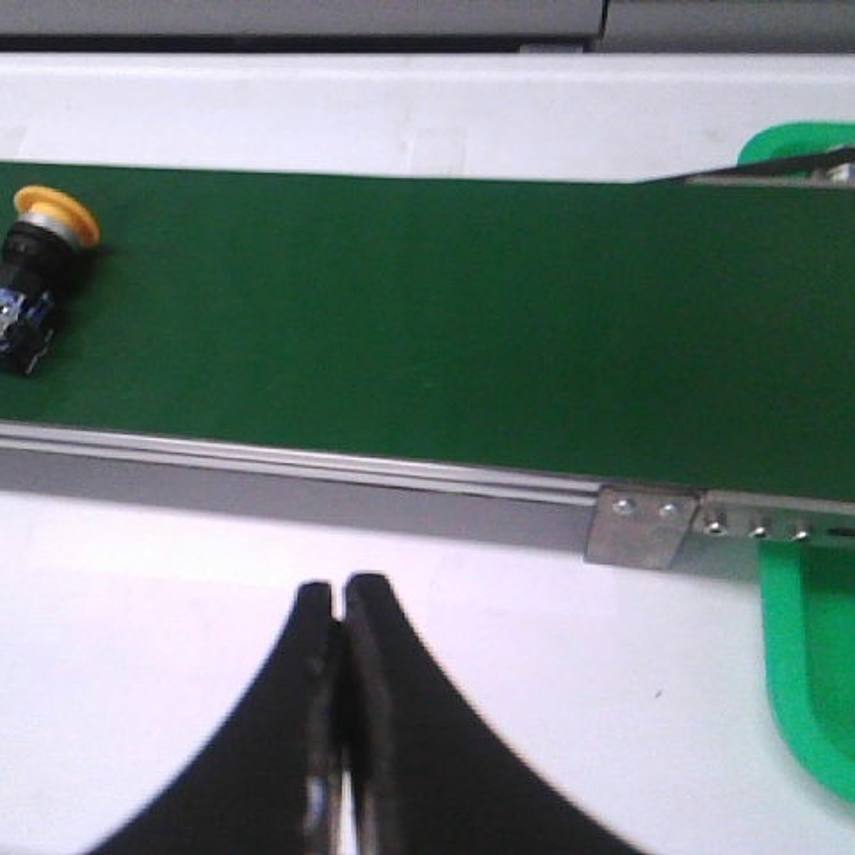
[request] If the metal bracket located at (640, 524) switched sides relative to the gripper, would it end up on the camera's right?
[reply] No
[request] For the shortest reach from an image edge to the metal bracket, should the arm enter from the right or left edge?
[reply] Right
